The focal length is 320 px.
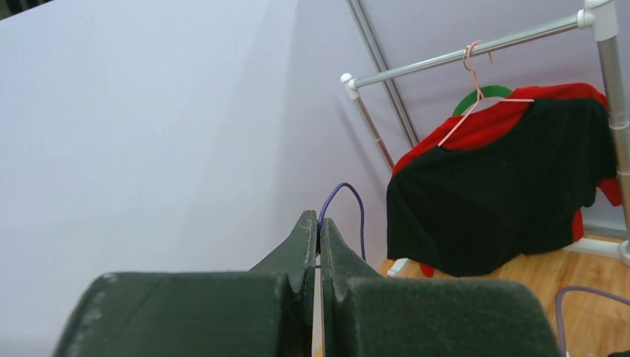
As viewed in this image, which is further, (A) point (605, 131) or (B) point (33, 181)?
(A) point (605, 131)

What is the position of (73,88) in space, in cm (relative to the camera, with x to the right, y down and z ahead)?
(-40.0, -15.1, 51.2)

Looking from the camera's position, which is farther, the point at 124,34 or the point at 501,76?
the point at 501,76

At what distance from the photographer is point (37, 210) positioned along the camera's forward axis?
500mm

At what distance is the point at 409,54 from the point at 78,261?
2.840ft

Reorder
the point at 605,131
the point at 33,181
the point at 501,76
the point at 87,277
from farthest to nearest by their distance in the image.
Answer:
1. the point at 501,76
2. the point at 605,131
3. the point at 87,277
4. the point at 33,181

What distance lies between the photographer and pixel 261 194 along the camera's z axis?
0.744 m

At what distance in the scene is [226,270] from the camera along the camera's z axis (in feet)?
2.309

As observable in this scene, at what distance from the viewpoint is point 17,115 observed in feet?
1.551

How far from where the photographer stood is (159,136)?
0.600 m

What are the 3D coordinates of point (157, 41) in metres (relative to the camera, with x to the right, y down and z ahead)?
(-0.300, -0.257, 0.582)

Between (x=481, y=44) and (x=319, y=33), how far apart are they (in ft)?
1.346

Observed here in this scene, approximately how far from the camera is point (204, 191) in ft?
2.172

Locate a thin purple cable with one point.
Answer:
[362, 211]

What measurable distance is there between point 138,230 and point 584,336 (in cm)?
86.7

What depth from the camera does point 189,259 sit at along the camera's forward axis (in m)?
0.653

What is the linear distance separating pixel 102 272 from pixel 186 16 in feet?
1.628

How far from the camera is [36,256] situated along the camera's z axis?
1.659ft
